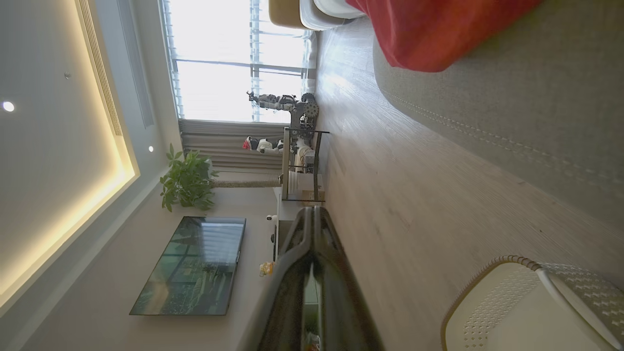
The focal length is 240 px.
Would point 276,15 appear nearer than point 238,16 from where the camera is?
Yes

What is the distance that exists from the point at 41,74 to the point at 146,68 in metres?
1.495

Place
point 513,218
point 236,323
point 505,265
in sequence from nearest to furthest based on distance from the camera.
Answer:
point 505,265
point 513,218
point 236,323

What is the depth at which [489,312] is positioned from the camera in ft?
1.360

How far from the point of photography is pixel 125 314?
191.8cm

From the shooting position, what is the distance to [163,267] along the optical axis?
221.0cm

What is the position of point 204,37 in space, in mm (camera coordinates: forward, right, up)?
(3472, -1546, 1978)

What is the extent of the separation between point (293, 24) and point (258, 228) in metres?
2.280

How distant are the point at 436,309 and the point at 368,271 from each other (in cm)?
60.6

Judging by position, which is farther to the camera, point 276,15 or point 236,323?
point 276,15

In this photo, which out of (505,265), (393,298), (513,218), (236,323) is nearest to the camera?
(505,265)

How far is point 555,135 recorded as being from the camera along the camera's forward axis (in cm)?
17.4

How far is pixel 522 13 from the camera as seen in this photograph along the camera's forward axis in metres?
0.182

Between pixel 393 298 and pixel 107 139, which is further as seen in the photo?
pixel 107 139

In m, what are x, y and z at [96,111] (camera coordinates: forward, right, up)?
(2.865, -2.589, 0.758)

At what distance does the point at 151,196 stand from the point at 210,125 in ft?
4.384

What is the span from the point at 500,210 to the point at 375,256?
78.6cm

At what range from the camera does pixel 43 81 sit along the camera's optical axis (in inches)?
87.46

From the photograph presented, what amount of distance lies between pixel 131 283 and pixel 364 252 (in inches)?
84.72

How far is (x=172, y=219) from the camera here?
114.34 inches

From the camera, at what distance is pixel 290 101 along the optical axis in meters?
3.389

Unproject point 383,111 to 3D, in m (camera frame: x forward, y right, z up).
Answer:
(1.156, 0.345, 0.299)

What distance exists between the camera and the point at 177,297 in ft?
6.461
